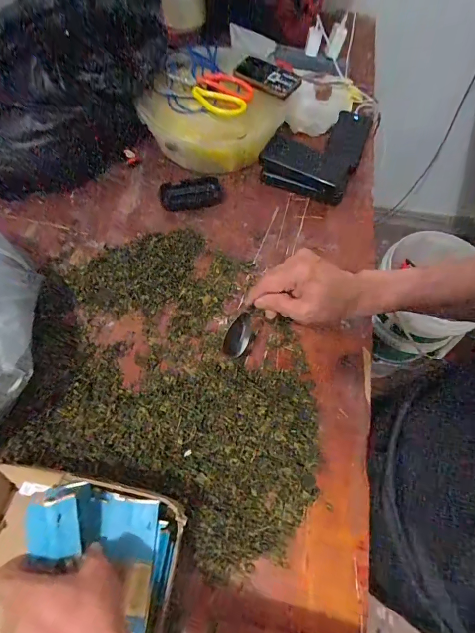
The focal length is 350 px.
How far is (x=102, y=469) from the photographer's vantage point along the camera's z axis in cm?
43.3

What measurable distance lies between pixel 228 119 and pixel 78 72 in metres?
0.251

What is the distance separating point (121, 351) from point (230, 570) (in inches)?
12.30

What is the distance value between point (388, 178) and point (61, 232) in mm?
1136

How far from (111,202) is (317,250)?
37.9cm

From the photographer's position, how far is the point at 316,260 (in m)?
0.377

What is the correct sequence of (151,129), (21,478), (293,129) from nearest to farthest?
1. (21,478)
2. (151,129)
3. (293,129)

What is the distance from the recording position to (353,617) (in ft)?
1.306

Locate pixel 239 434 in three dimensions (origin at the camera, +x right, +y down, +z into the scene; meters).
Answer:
(0.003, 0.143, 0.429)

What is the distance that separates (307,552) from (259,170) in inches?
23.92

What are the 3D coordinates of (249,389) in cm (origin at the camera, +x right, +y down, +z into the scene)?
(1.5, 9.6, 46.5)

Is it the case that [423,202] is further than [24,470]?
Yes

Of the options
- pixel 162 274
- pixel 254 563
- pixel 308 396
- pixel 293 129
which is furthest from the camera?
pixel 293 129

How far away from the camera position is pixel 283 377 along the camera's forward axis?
0.498m

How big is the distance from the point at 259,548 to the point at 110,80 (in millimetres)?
715

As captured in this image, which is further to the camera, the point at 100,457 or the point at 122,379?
the point at 122,379

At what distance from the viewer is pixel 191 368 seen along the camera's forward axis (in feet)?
1.672

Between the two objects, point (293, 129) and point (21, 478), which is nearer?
point (21, 478)

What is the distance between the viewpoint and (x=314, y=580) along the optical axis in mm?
412

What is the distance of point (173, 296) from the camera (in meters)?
0.548

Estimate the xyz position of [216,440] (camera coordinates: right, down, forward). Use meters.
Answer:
(-0.025, 0.151, 0.429)

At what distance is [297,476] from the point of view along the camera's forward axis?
0.445 meters

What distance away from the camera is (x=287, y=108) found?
2.225 feet
